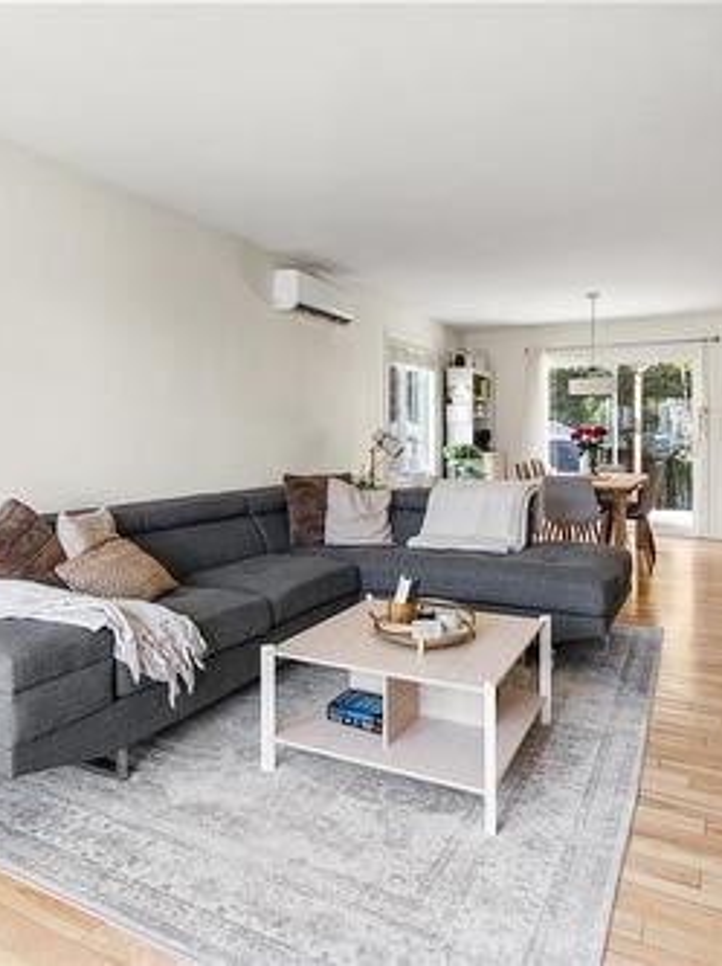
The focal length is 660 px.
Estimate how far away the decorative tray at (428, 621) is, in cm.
224.0
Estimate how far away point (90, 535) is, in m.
2.619
